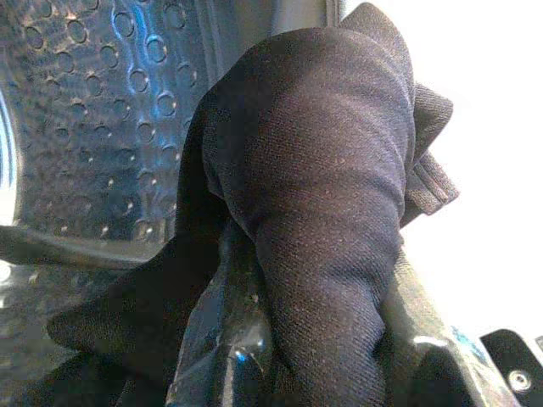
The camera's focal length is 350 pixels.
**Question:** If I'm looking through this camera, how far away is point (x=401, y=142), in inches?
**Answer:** 3.1in.

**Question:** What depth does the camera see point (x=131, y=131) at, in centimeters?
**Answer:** 40.2cm.

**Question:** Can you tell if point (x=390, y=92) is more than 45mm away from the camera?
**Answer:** Yep.

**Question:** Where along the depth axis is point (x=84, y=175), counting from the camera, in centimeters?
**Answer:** 43.0cm.

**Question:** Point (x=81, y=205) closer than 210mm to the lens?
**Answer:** Nope.

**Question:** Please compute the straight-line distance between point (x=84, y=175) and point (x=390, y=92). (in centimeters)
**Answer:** 43.9cm.

